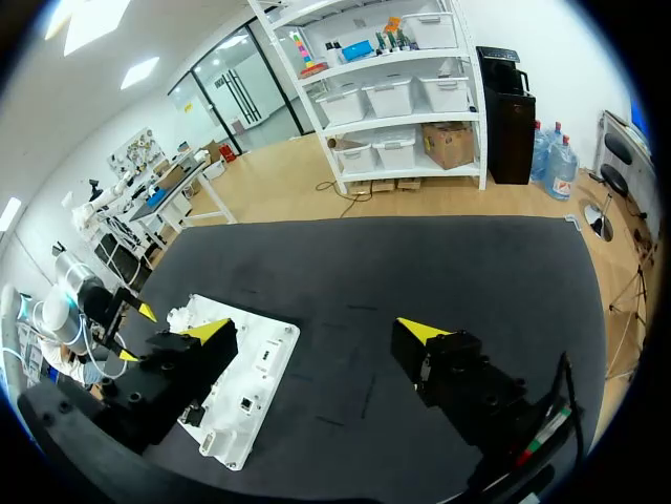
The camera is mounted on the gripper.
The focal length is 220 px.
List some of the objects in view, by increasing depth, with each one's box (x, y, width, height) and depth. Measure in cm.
- white plastic panel: [169, 295, 131, 175], 24.1 cm
- white storage bin: [419, 77, 50, 35], 85.2 cm
- white storage bin: [362, 75, 50, 43], 101.9 cm
- white metal shelf: [323, 102, 156, 33], 102.8 cm
- cardboard box: [423, 122, 51, 48], 110.8 cm
- white storage bin: [316, 84, 50, 42], 118.6 cm
- white storage bin: [372, 128, 44, 42], 131.0 cm
- white metal shelf: [341, 151, 139, 32], 132.5 cm
- cardboard box: [397, 177, 24, 13], 143.2 cm
- white storage bin: [333, 143, 44, 30], 149.1 cm
- cardboard box: [156, 165, 29, 26], 152.2 cm
- cardboard box: [202, 141, 19, 23], 322.2 cm

